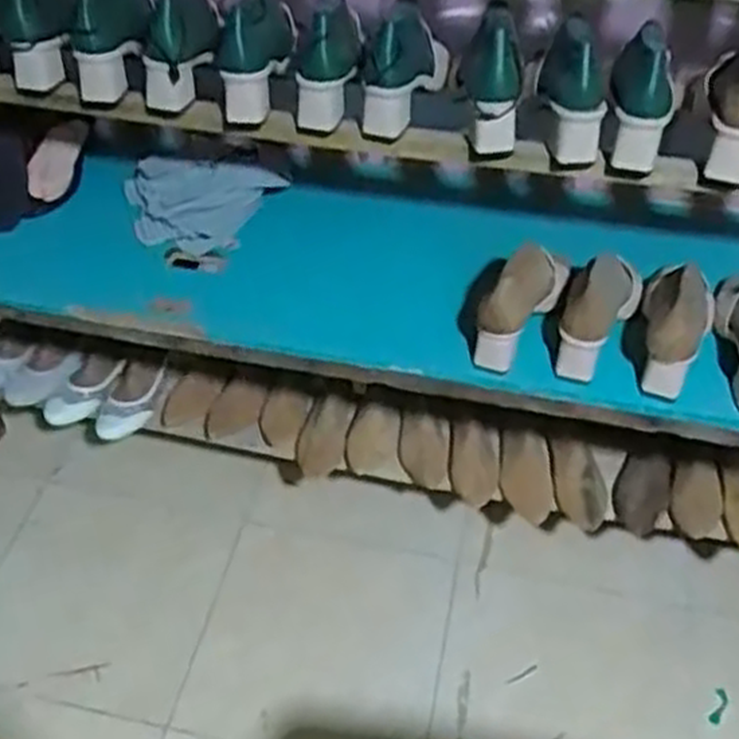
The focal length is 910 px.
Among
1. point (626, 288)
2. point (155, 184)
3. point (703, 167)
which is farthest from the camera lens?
point (155, 184)

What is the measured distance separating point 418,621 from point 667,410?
665 millimetres

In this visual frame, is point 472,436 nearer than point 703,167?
No

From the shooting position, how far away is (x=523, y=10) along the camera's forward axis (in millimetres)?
1261

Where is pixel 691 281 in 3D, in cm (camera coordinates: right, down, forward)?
(38.3, -10.5, 109.3)

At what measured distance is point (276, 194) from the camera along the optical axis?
1.393 meters

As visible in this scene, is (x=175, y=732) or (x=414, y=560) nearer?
(x=175, y=732)

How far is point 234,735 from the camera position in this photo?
4.797ft

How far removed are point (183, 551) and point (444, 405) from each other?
603 mm

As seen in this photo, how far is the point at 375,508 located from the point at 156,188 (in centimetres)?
73.6

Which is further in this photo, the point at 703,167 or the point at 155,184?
the point at 155,184

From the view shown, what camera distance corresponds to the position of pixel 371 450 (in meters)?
1.553

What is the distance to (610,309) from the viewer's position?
44.74 inches

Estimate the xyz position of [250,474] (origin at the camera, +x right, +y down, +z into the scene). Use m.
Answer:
(-0.245, 0.217, 1.873)

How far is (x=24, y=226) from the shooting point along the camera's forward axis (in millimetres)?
1382

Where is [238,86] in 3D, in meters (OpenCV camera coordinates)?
(-0.156, -0.336, 1.071)

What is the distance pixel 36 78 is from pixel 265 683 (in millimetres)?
1006

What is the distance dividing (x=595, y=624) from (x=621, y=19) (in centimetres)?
101.5

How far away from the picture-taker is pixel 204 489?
1857 mm

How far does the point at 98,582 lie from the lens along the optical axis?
1690 mm

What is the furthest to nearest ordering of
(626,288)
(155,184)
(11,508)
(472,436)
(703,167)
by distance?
(11,508), (472,436), (155,184), (626,288), (703,167)

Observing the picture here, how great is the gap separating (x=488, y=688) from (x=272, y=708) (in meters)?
0.356

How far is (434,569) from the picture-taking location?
166.9 cm
